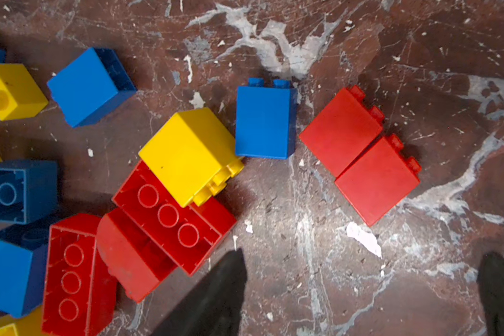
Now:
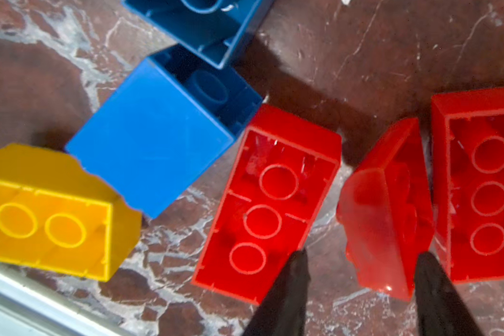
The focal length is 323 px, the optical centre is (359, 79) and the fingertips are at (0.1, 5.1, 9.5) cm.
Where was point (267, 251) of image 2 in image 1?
[77, 301]
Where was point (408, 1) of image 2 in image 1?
[116, 136]
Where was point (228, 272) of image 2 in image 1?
[62, 323]
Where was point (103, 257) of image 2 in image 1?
out of view
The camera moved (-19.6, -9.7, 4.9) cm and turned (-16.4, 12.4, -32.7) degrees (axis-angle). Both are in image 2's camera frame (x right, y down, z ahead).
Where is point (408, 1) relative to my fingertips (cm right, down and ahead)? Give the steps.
Match in image 1: (116, 136)
Lens distortion: small
Without the rotation = (116, 136) rotated by (16.4, -12.4, 32.7) degrees = (5, -157)
Parallax in x = 5 − 408 = -403 px
Pixels from centre = 5 − 359 = -354 px
Depth = (focal length × move right − pixels from centre × move ahead) ÷ parallax = (323 × (-19.6) − (-354) × 4.9) ÷ (-403) = (-6330.8 − (-1734.6)) ÷ (-403) = -4596.2 ÷ (-403) = 11.4 cm
Right of the camera ≈ 1.7 cm
Down from the camera ≈ -2.6 cm
From the fingertips = (right, down, depth) − fingertips = (1.7, -2.6, 11.4) − (0.1, 5.1, 9.5) = (1.6, -7.7, 1.9) cm
Between the fingers? no
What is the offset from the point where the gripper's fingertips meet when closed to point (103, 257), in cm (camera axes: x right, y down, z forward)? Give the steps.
Match in image 1: out of view, so can't triangulate
Depth by eye ≈ 11.5 cm
Right of the camera ≈ -9.1 cm
Down from the camera ≈ 5.9 cm
From the fingertips = (right, down, depth) − fingertips = (-9.1, 5.9, 11.5) − (0.1, 5.1, 9.5) = (-9.2, 0.8, 2.0) cm
Between the fingers? no
